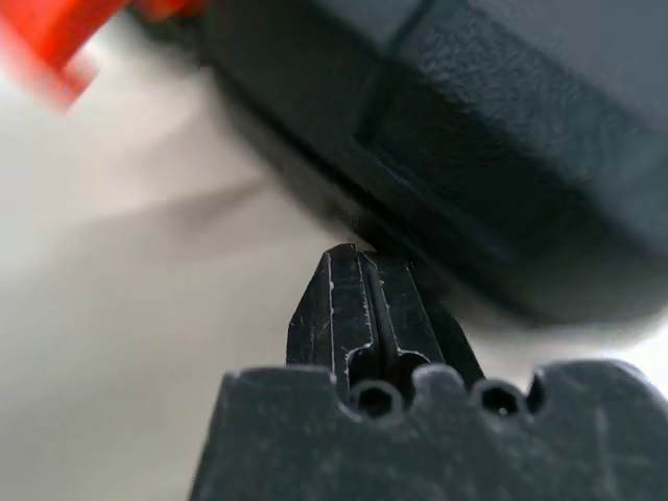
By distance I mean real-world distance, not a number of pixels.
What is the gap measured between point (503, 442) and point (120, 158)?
0.10 m

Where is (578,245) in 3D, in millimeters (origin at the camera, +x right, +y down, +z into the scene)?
(39, 0, 65)

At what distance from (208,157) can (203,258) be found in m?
0.03

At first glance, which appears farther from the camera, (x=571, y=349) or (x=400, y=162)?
(x=571, y=349)

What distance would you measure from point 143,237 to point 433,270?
69mm

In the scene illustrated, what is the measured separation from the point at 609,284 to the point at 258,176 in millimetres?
77

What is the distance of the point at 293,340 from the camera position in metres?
0.07

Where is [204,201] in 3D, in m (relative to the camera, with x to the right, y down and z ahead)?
(-0.031, -0.012, 0.103)

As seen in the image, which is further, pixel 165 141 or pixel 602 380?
pixel 165 141

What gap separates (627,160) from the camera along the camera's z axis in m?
0.06

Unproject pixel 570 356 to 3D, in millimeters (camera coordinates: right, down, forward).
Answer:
(53, 24, 91)

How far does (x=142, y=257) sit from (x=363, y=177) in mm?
58

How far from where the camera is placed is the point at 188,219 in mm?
102

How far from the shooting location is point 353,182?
0.09 meters

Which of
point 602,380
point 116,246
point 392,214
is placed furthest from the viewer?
point 116,246

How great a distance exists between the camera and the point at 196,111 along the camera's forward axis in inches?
4.33

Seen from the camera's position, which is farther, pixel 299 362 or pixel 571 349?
pixel 571 349

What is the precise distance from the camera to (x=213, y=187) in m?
0.10

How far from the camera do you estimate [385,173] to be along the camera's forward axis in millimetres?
71

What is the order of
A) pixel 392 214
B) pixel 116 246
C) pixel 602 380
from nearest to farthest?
pixel 602 380, pixel 392 214, pixel 116 246

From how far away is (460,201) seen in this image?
0.07 meters

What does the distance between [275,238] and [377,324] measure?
0.132ft

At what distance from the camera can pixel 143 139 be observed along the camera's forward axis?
10.8 centimetres
